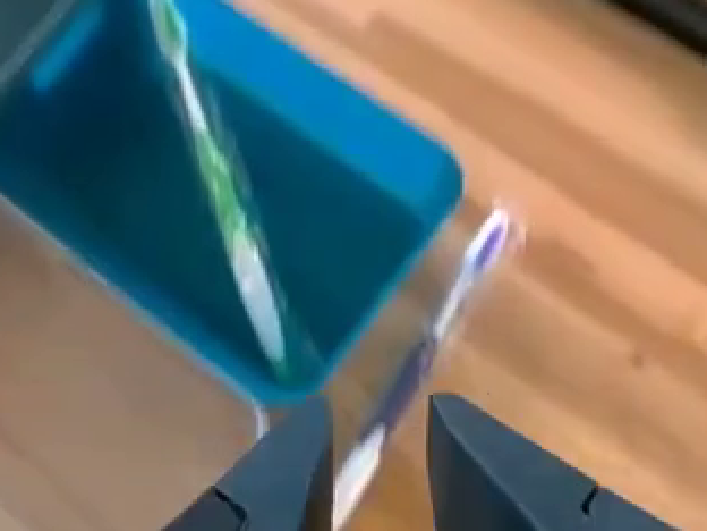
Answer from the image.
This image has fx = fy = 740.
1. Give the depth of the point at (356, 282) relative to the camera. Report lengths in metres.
Depth: 0.361 metres.
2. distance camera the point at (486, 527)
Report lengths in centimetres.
It's roughly 7.8 centimetres from the lens.
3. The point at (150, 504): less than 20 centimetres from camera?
no
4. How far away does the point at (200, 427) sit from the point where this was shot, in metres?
Around 0.349 metres.
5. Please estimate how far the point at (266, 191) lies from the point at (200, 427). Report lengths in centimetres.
Just about 12.2 centimetres.
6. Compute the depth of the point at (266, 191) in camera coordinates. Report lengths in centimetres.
The point at (266, 191) sits about 37.4 centimetres away.
